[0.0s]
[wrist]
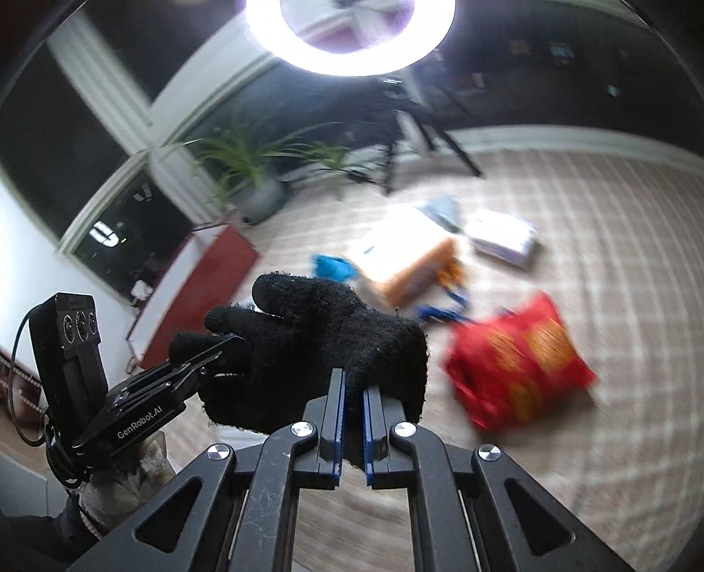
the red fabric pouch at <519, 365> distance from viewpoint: 17.6 centimeters
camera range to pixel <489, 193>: 34.9 centimeters
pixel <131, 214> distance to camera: 59.8 centimeters
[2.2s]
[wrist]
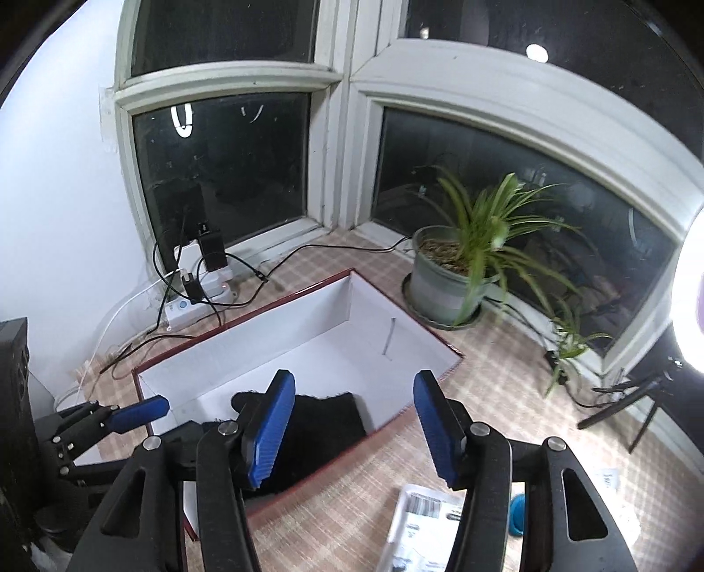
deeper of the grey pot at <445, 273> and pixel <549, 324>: pixel <549, 324>
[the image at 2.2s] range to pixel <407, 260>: 56.8 centimeters
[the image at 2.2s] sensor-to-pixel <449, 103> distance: 32.9 centimeters
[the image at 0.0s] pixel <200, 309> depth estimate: 42.9 centimeters
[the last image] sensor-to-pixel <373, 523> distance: 21.7 centimeters
